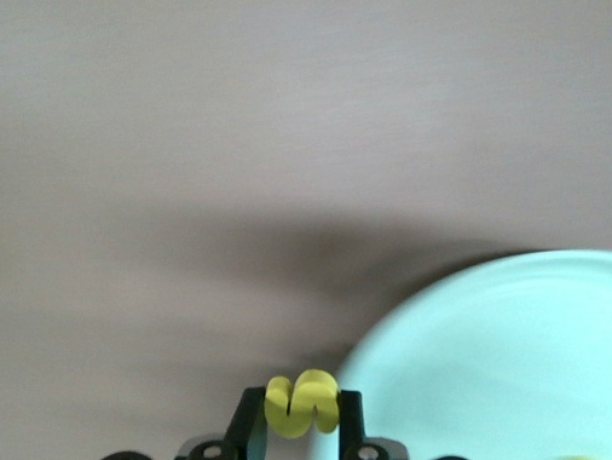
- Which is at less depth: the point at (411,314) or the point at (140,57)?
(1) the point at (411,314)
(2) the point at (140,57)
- 1
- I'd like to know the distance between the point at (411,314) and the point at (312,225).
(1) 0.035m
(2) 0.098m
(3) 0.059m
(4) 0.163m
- 3
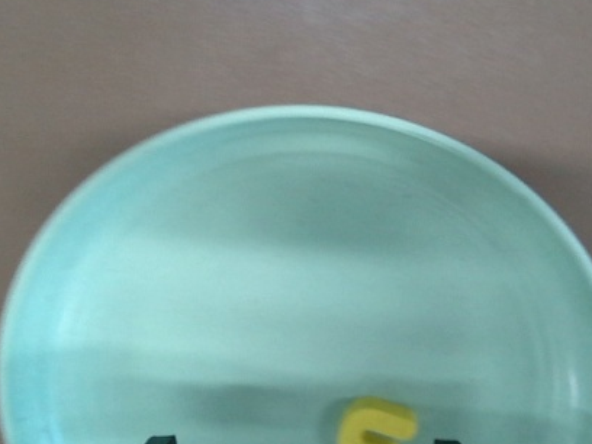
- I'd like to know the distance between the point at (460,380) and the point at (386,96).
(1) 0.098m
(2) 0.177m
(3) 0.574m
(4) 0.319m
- 1
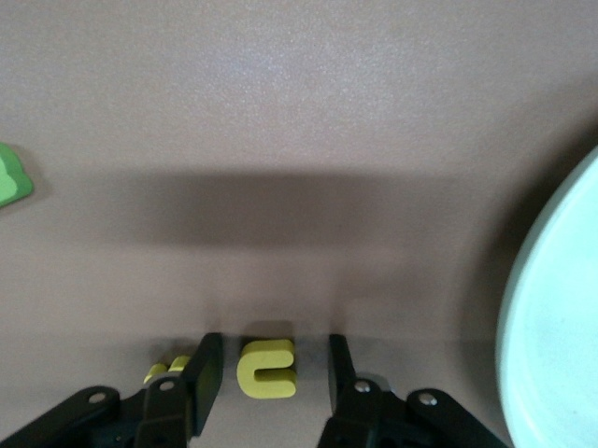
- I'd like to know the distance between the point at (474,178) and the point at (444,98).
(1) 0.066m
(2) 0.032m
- 2
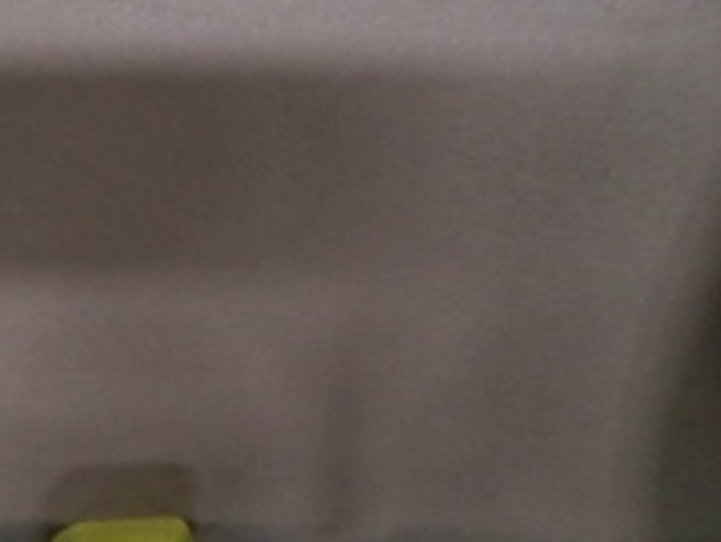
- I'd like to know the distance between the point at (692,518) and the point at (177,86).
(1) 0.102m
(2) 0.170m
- 1
